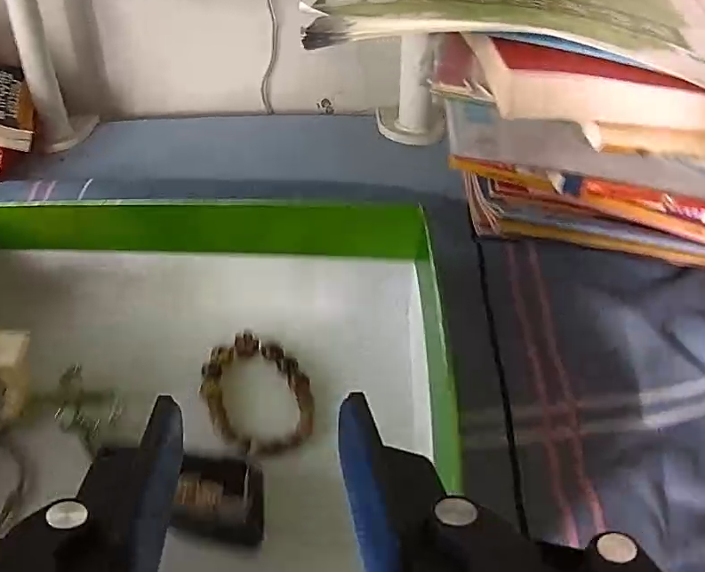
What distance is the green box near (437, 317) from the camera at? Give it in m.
It's 0.212 metres away.

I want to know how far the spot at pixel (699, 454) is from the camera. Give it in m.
Somewhere near 0.234 metres.

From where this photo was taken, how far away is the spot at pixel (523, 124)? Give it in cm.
The spot at pixel (523, 124) sits about 29.2 centimetres away.

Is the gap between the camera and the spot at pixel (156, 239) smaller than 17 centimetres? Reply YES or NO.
NO

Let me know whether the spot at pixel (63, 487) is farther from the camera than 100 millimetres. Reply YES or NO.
YES

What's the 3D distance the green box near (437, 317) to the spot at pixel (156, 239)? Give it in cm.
Looks like 15.2 centimetres.

